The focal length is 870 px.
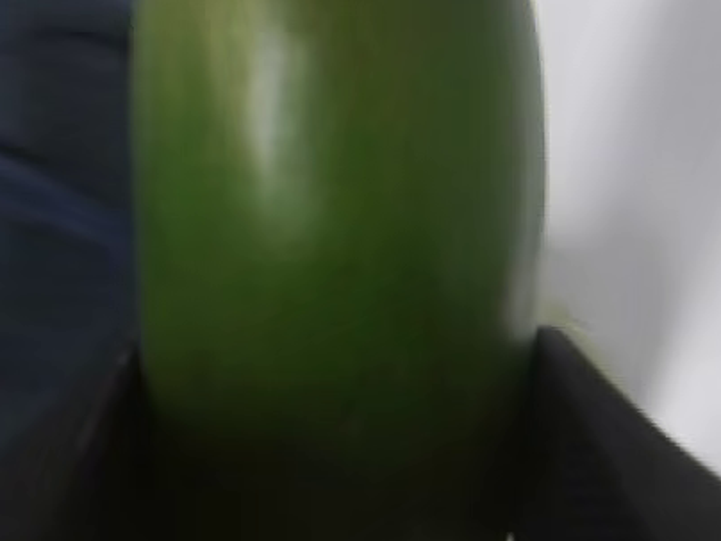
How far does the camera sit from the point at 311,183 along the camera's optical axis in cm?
8.0

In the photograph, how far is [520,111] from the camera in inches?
3.50

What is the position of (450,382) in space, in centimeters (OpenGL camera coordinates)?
(0.9, -1.2, -9.3)

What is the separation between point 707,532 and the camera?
74 mm

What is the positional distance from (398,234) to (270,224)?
0.040ft

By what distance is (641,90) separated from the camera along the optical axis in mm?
352

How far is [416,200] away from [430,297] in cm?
1.0

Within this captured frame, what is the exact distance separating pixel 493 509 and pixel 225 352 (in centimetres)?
4.1

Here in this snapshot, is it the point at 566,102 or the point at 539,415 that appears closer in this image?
the point at 539,415

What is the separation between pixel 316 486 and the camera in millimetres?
95

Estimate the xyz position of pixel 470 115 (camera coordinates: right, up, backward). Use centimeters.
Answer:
(1.1, 1.5, -8.3)

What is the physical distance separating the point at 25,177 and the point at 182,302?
0.730 feet

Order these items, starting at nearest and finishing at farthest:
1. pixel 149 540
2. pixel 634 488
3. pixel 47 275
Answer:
pixel 634 488 → pixel 149 540 → pixel 47 275

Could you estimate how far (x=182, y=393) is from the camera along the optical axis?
95 mm

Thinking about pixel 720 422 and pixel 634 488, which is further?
pixel 720 422

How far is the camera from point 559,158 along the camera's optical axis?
36.3cm

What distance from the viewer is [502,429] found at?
0.338 feet

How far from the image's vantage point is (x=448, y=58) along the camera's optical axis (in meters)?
0.080

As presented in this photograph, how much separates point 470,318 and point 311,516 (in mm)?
28

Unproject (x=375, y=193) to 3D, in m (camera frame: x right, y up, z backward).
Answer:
(0.001, 0.007, -0.081)

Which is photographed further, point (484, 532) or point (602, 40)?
point (602, 40)

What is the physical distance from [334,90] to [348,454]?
0.039 m

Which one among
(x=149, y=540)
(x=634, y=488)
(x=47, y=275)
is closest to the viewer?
(x=634, y=488)
